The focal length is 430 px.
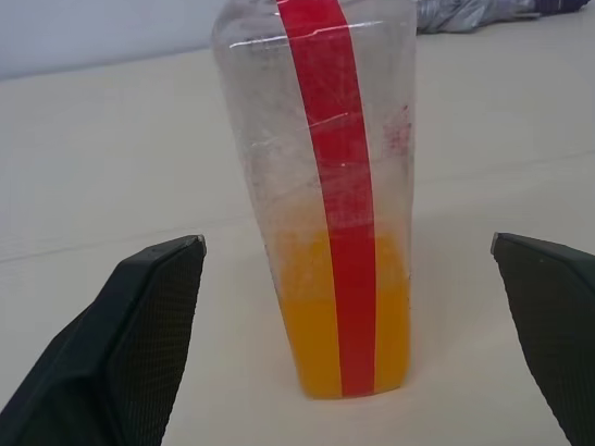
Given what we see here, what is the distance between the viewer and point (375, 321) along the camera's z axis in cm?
13.4

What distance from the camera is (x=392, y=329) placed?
0.455 ft

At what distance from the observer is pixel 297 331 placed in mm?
138

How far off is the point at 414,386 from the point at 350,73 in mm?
119

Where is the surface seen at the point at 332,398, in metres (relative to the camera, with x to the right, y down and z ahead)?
(0.013, 0.065, 0.159)

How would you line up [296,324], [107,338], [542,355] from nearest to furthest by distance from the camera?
[107,338] < [542,355] < [296,324]

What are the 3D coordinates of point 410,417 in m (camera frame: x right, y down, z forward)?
(0.040, 0.068, 0.150)

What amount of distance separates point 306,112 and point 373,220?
34 millimetres

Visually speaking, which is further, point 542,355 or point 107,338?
point 542,355

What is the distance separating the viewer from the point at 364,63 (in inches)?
3.56

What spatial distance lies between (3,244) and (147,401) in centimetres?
26.0

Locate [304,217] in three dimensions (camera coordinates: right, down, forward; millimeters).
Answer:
(2, -2, 113)

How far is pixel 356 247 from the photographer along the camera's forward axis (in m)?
0.117

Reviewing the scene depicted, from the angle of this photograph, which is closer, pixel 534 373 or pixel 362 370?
pixel 534 373

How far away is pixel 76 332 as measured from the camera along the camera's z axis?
6.4 cm

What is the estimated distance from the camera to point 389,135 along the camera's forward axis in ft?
0.325

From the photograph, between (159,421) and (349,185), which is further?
(349,185)

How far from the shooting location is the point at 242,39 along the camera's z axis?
9.0 cm

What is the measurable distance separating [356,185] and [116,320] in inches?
2.50

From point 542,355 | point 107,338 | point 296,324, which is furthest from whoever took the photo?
point 296,324

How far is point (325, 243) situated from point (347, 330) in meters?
0.035

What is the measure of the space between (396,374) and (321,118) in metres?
0.101

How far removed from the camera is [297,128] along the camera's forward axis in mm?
99
